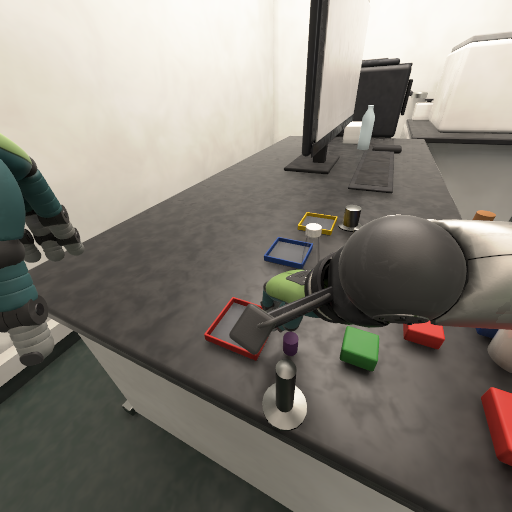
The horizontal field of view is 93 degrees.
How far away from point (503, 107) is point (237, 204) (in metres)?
2.124

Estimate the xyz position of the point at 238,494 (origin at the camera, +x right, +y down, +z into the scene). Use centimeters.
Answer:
(-5.9, 80.1, 80.4)

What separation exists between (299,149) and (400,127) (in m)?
1.894

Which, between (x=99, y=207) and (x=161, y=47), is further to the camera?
(x=161, y=47)

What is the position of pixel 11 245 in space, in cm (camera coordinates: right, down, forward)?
(-12.2, -0.5, 11.9)

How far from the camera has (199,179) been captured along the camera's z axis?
214.3 cm

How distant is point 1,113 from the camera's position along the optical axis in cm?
96.2

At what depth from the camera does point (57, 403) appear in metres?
1.072

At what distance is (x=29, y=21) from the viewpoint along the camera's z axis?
3.210 ft

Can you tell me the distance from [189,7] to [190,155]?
95.3cm

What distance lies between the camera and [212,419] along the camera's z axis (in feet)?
1.880

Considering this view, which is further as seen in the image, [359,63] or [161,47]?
[161,47]

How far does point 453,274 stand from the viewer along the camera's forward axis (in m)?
0.130

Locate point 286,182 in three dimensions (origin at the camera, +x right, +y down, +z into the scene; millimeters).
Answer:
(138, -332, 1082)

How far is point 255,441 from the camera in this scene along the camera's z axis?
0.523 metres

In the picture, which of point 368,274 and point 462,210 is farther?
point 462,210

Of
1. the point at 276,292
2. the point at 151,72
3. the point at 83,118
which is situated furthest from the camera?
the point at 151,72

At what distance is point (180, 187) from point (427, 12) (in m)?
2.782

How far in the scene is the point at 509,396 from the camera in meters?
0.293

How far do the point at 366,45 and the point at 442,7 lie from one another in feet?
2.064

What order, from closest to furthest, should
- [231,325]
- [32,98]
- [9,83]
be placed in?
[231,325]
[9,83]
[32,98]

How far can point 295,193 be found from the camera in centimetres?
96.5

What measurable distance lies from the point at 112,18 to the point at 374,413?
194.2 centimetres
